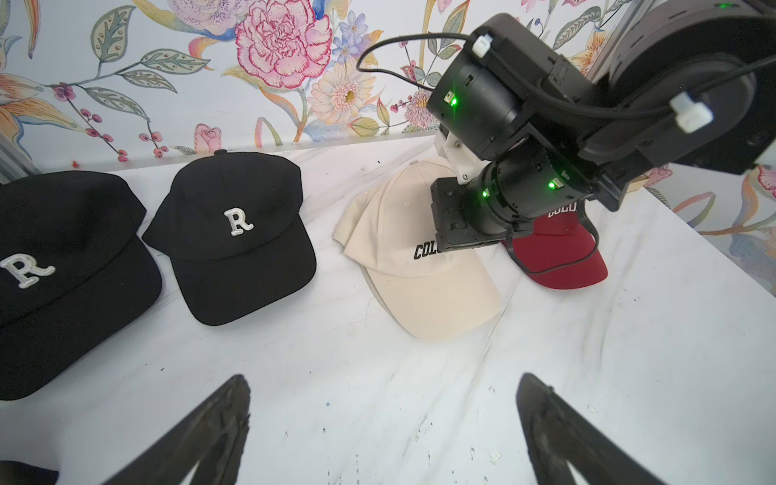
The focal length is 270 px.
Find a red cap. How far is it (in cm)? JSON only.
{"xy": [559, 243], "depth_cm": 41.8}
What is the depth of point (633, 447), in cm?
30.3
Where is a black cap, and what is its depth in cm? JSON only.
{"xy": [227, 229], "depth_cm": 33.8}
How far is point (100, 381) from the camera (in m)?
0.281
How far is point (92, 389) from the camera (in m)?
0.277
